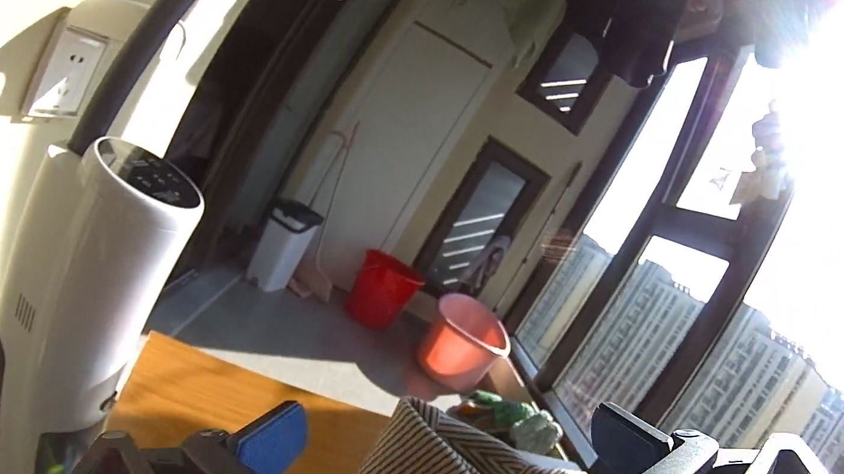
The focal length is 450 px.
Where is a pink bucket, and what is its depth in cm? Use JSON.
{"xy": [464, 340], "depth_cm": 209.4}
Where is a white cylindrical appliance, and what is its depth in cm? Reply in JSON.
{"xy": [109, 219], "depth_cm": 22.7}
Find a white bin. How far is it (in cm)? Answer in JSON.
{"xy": [291, 224], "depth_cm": 197.2}
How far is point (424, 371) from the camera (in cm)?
219.7
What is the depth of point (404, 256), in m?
2.539
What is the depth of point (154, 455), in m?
0.080
